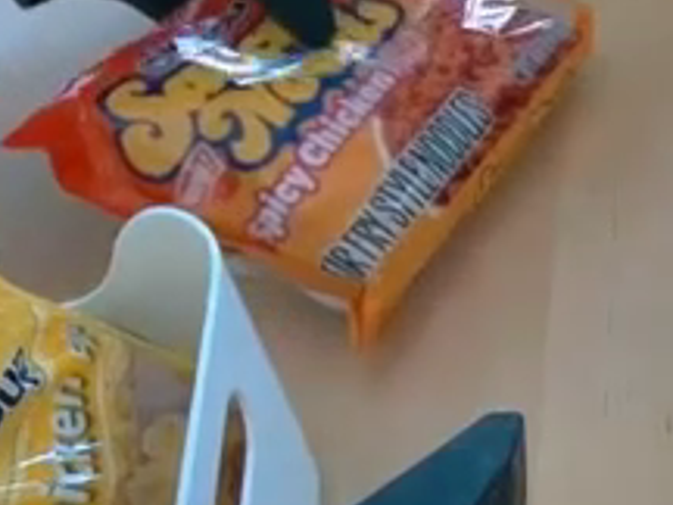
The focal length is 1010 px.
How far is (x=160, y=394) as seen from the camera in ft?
0.776

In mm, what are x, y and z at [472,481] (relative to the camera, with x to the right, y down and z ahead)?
(12, 20, 86)

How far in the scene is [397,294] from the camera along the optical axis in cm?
29.6

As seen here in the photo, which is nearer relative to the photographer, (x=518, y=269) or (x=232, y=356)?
(x=232, y=356)

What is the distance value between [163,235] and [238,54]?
0.091 metres

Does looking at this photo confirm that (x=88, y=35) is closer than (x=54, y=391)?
No

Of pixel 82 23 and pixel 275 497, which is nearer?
pixel 275 497

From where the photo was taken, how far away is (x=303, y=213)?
288 millimetres

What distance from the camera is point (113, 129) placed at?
303mm

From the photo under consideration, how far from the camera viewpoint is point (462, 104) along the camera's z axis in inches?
11.85

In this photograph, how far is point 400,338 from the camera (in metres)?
0.293

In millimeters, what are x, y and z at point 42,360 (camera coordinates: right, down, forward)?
(-55, 21, 220)

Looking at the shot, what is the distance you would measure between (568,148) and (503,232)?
0.131 feet

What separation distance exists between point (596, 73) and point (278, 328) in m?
0.137

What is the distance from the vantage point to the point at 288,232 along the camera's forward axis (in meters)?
0.287

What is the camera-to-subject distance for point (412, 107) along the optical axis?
11.77 inches

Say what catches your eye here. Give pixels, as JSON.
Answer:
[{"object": "white tray", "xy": [200, 331]}]

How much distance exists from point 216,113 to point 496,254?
0.289 ft
